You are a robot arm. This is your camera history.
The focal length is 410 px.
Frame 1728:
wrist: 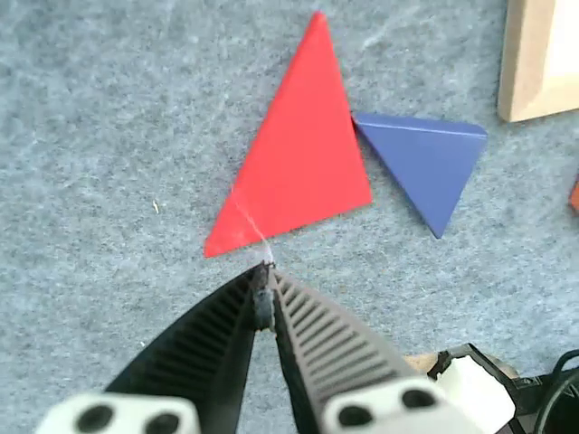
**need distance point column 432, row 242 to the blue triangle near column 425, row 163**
Approximately 49 millimetres.

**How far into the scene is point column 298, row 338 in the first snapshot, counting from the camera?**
Looks like 97 millimetres.

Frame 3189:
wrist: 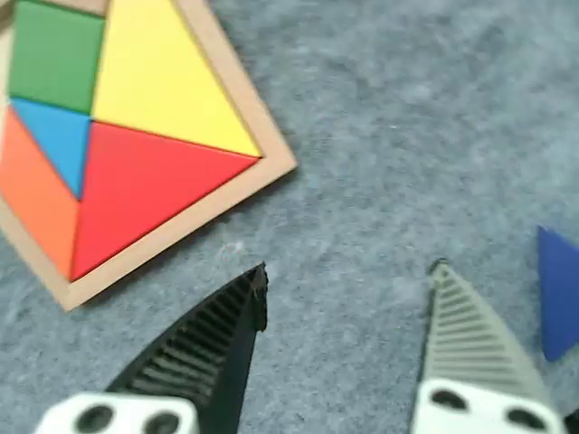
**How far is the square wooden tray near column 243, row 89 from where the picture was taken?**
Roughly 158 millimetres.

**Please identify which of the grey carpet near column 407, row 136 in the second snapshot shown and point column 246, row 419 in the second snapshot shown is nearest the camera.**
Looks like the grey carpet near column 407, row 136 in the second snapshot shown.

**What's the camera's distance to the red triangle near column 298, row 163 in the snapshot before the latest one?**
Close to 140 millimetres.

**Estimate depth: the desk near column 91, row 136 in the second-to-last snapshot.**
136 millimetres from the camera.

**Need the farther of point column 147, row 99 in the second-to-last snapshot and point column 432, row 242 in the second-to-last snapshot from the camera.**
My answer is point column 432, row 242 in the second-to-last snapshot.

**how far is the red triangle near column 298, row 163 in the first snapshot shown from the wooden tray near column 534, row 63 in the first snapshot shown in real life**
Approximately 79 millimetres.

